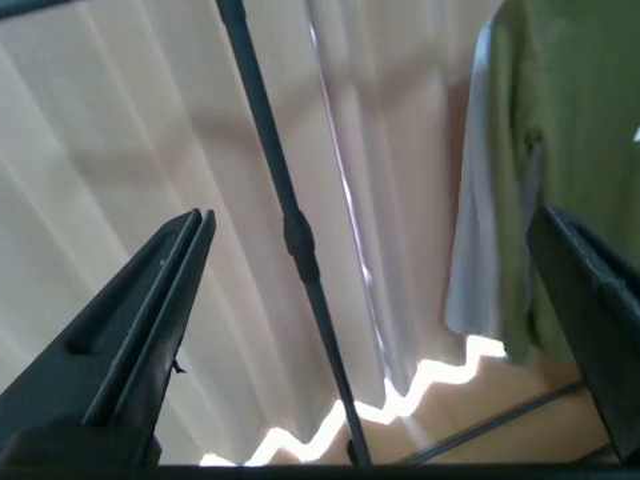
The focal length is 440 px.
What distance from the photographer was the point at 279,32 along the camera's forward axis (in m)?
0.61

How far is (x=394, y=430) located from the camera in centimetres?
116.3

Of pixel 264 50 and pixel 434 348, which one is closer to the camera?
pixel 264 50

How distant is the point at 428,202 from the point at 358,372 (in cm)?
48.6

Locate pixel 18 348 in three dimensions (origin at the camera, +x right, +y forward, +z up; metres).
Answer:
(-0.535, 0.785, -0.193)

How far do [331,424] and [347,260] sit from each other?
0.57 metres

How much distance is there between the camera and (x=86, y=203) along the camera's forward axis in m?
0.69

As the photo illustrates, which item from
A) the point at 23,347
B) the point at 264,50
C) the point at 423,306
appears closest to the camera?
the point at 264,50

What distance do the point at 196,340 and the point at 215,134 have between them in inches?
17.91

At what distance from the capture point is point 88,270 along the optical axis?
0.75 m

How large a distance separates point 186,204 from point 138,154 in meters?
0.12

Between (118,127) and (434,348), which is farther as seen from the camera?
(434,348)

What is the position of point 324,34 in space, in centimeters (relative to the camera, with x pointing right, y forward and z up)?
(0.7, 62.2, 29.7)

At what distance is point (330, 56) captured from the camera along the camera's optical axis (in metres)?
0.64

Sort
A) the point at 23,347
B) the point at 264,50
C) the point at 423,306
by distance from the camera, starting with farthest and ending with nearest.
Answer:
the point at 423,306
the point at 23,347
the point at 264,50

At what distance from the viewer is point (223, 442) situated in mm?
1153

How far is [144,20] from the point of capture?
1.889 feet

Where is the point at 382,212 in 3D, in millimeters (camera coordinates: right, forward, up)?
(121, 837, 54)

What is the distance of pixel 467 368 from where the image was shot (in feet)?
4.06

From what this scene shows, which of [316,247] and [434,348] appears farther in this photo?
[434,348]

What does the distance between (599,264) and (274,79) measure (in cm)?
60.9

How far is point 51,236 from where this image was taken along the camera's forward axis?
27.41 inches

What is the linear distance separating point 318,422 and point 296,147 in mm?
826
